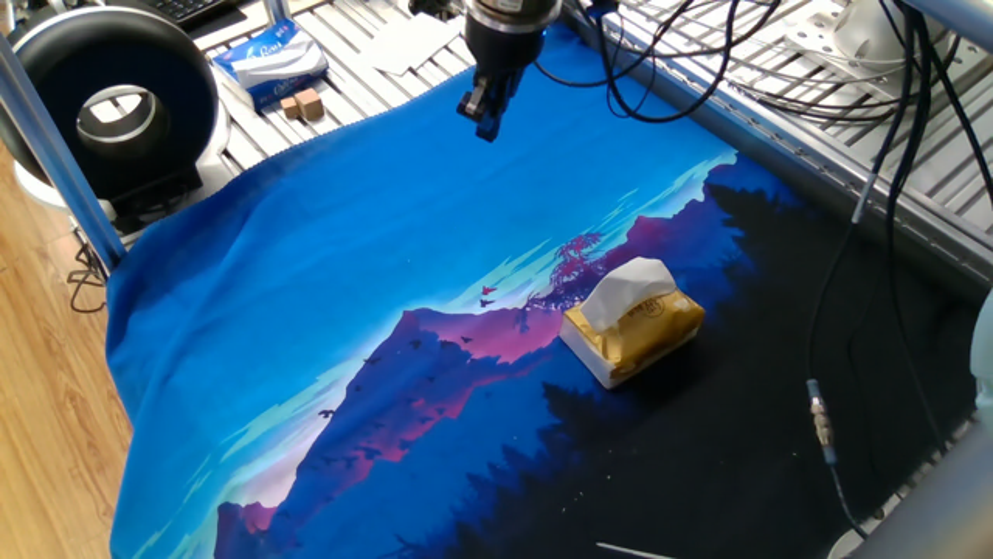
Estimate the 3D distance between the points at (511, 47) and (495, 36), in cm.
1.7
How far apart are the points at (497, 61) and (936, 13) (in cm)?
36.0
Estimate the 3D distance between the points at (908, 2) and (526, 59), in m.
0.330
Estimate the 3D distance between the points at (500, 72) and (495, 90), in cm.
2.2
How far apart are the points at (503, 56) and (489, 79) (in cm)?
2.8
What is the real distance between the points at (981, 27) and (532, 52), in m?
0.369
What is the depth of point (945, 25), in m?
0.383
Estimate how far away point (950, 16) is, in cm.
37.0
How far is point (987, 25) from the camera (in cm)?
35.3
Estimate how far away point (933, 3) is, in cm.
37.5
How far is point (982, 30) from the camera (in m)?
0.357
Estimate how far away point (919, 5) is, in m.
0.387
